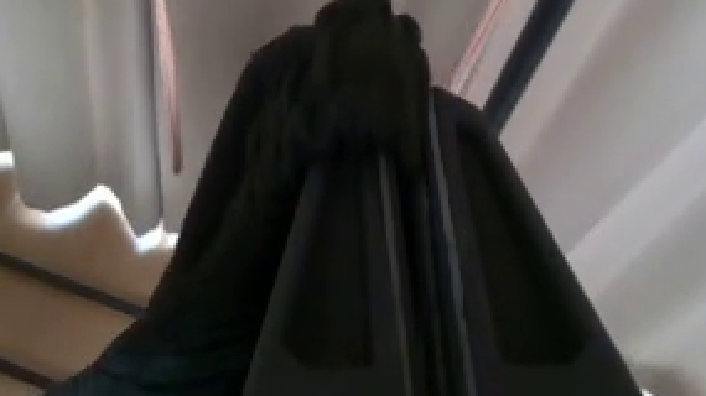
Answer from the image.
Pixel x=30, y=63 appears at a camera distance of 112.5cm.
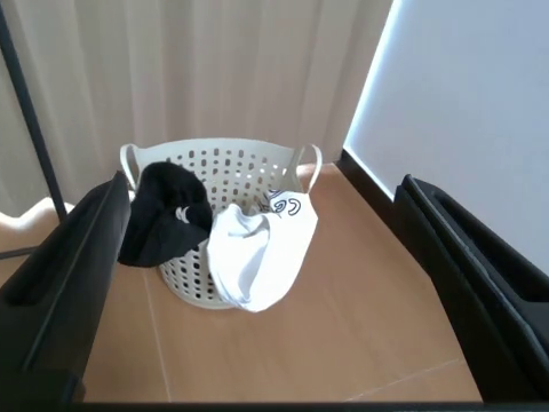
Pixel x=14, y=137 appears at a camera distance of 96.3cm.
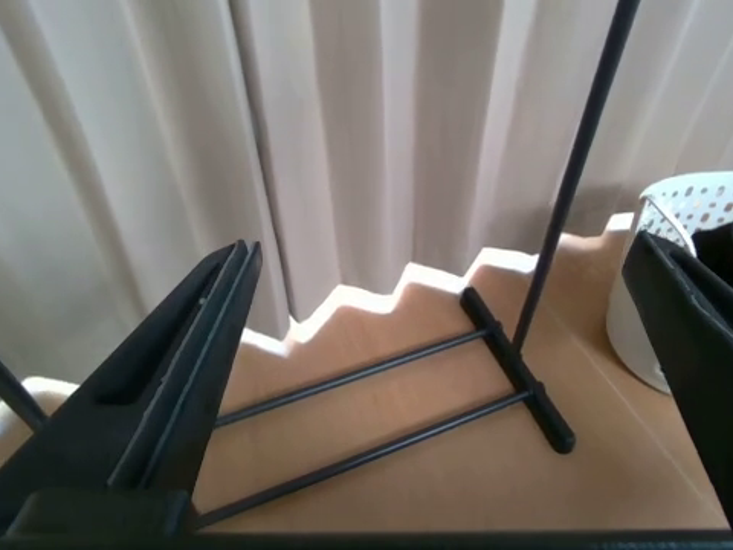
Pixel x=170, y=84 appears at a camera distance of 68.0cm.
